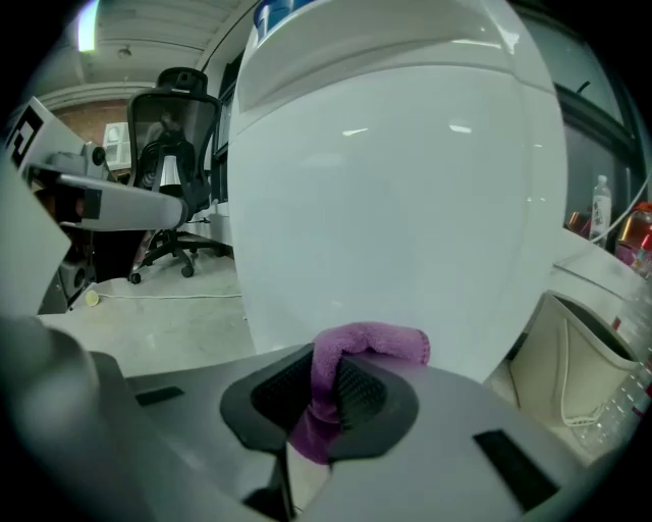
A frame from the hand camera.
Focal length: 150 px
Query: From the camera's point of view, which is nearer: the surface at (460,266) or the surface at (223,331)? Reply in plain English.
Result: The surface at (460,266) is nearer.
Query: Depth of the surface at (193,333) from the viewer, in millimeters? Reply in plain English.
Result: Depth: 341 mm.
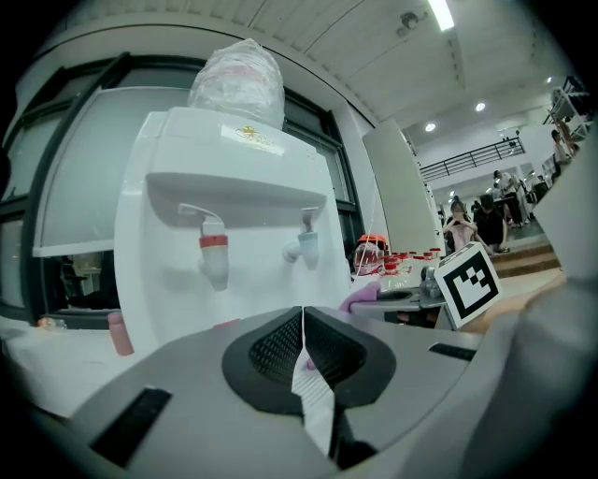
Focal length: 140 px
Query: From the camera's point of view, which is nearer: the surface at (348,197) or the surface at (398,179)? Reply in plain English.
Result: The surface at (398,179) is nearer.
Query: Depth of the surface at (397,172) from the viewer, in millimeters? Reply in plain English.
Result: Depth: 1109 mm.
